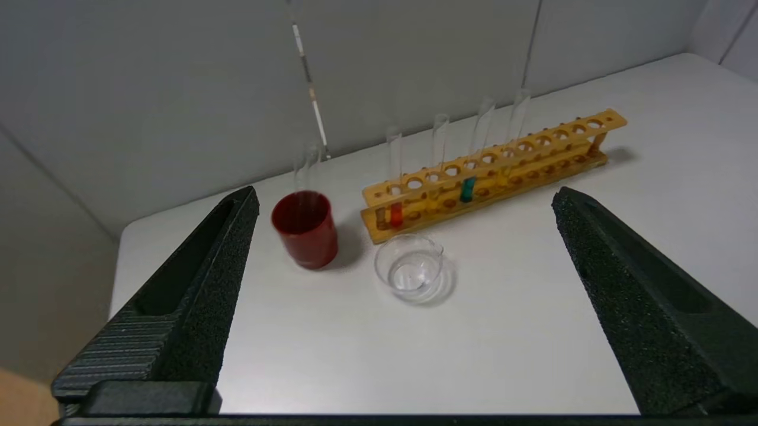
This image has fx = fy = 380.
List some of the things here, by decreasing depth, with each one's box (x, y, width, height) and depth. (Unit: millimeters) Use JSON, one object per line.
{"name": "glass test tube", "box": [496, 88, 35, 98], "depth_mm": 745}
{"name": "glass test tube", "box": [460, 97, 35, 105], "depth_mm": 694}
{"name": "wooden test tube rack", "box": [361, 109, 266, 135], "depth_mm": 588}
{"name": "red cup", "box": [271, 191, 67, 78], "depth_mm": 551}
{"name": "clear glass bowl", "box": [374, 234, 70, 69], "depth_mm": 531}

